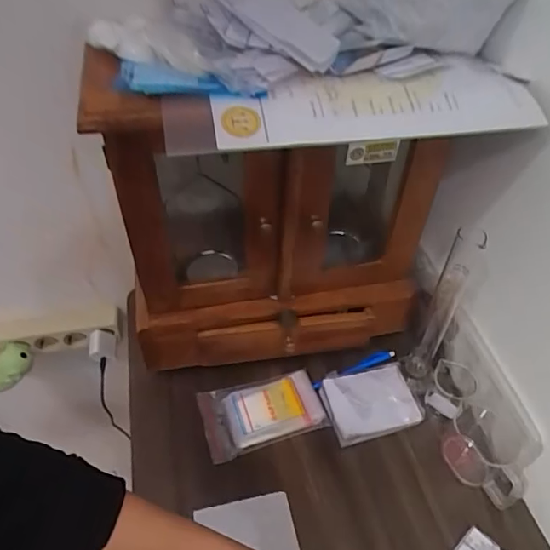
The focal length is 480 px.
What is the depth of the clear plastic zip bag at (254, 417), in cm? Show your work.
Edges: (204, 434), (321, 403)
Actual size ≈ 16.2 cm
Apparent size = sqrt((321 - 204)^2 + (434 - 403)^2) = 121 px
Distance = focal length * actual size / apparent size = 480 * 16.2 / 121 = 64.3 cm
